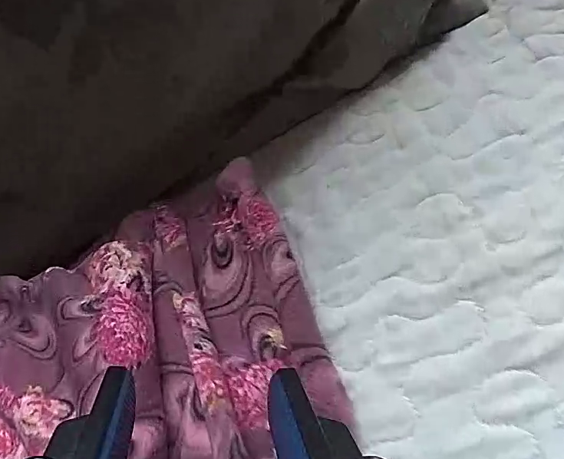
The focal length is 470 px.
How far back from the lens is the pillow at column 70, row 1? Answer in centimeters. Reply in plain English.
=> The camera is separated from the pillow at column 70, row 1 by 16.5 centimetres.
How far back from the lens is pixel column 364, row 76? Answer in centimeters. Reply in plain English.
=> The camera is separated from pixel column 364, row 76 by 19.9 centimetres.
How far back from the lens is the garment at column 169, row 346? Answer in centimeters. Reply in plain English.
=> The camera is separated from the garment at column 169, row 346 by 16.8 centimetres.
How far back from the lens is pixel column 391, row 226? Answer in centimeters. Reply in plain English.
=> The camera is separated from pixel column 391, row 226 by 16.6 centimetres.
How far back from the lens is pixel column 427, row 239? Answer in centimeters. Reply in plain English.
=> The camera is separated from pixel column 427, row 239 by 15.6 centimetres.
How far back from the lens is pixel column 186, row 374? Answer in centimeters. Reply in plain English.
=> The camera is separated from pixel column 186, row 374 by 15.9 centimetres.
